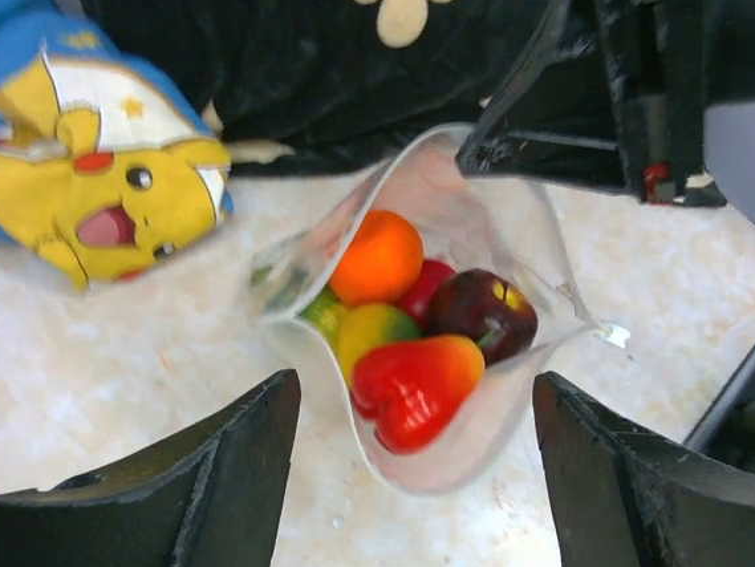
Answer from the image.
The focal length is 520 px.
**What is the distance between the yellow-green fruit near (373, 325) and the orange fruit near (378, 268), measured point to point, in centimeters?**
about 4.3 centimeters

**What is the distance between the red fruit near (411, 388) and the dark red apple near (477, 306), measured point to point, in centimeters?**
about 8.9 centimeters

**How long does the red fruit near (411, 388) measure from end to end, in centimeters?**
about 7.3 centimeters

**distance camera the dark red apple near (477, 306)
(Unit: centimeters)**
about 34.0 centimeters

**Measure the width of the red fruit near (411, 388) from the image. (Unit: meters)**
about 0.052 meters

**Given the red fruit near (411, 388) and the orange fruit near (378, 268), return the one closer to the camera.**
the red fruit

